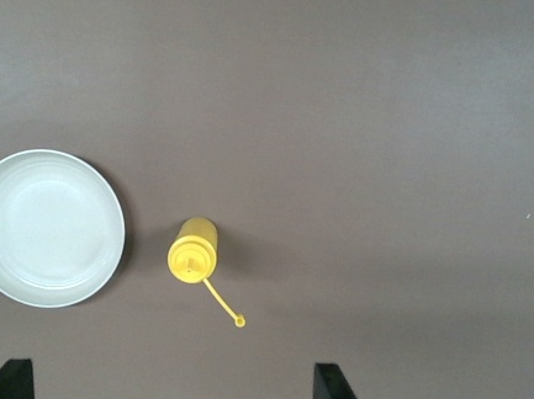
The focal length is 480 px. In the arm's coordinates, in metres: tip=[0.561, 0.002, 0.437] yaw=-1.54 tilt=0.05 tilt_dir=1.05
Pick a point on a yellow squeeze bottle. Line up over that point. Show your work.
Yellow squeeze bottle: pixel (194, 250)
Spot straight below the gripper: (212, 216)
Error right in the image ≈ -0.013 m
Error up in the image ≈ -0.014 m
Image right, in the arm's axes = (cos(yaw), sin(yaw)) = (cos(-1.54), sin(-1.54)) = (0.031, -1.000)
Image up, in the arm's axes = (-sin(yaw), cos(yaw)) = (1.000, 0.031)
Move = error right × image right + error up × image up = -0.013 × (0.031, -1.000) + (-0.014) × (1.000, 0.031) = (-0.014, 0.013) m
Goal = tip + move = (0.561, 0.002) + (-0.014, 0.013) = (0.547, 0.015) m
Distance to move = √((-0.014)² + 0.013²) = 0.019 m
Lined up before the move (within 0.02 m)? 0.019 < 0.02, so yes
